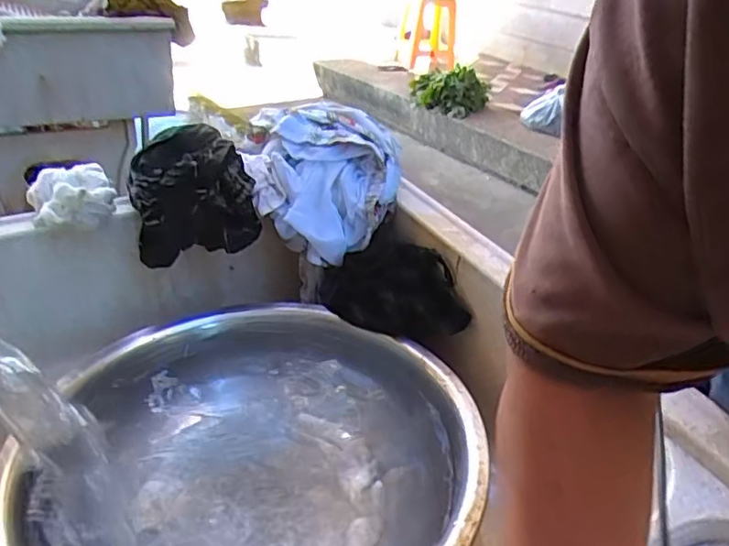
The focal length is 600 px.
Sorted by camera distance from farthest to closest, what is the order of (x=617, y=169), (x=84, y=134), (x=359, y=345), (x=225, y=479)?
(x=84, y=134)
(x=359, y=345)
(x=225, y=479)
(x=617, y=169)

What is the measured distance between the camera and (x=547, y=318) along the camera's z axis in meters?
0.26

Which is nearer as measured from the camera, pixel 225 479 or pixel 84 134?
pixel 225 479

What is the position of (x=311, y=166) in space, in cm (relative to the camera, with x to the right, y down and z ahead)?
(-6.4, -12.9, 72.4)

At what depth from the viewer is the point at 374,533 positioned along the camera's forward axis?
0.51 m

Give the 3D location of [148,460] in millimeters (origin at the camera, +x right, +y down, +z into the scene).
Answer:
(-191, 166, 531)

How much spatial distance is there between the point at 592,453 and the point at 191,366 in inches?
18.30

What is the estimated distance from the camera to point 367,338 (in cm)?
67.1

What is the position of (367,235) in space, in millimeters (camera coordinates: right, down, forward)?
(4, -45, 724)

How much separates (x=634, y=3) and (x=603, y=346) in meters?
0.13

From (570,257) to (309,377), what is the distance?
43.4 cm

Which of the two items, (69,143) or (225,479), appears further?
(69,143)

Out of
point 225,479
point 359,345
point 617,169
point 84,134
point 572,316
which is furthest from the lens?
point 84,134

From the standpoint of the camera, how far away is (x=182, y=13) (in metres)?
1.47

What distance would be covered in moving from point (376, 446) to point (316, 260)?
254mm

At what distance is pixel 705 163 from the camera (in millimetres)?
193

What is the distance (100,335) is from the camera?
0.74 metres

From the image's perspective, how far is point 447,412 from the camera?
57.5 cm

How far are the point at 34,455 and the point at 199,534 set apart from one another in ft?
0.50

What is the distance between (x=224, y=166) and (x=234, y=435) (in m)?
0.29

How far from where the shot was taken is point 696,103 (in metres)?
0.19

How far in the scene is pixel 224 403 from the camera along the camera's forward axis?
0.61 meters
